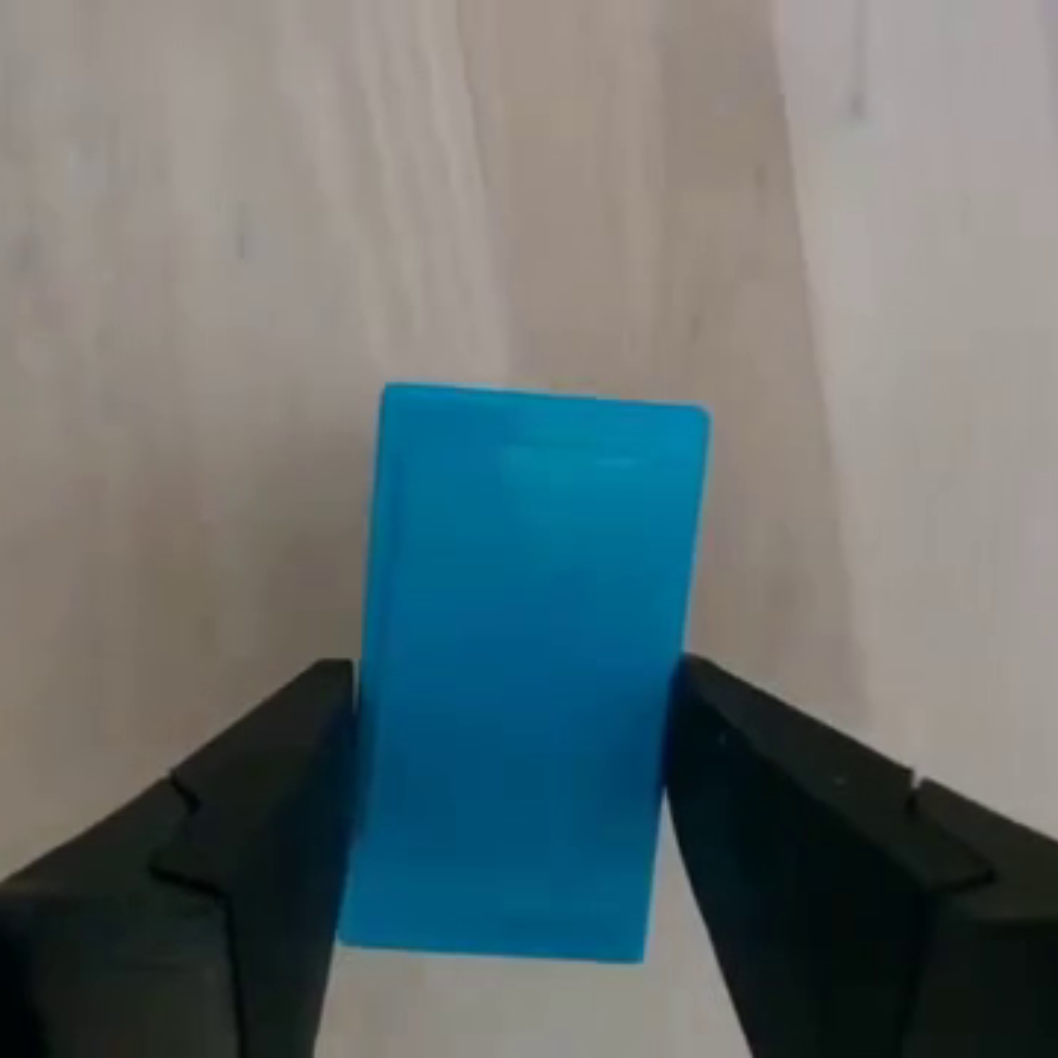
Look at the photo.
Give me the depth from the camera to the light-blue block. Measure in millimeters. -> 97 mm
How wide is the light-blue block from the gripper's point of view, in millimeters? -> 32 mm
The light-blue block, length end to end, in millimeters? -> 59 mm
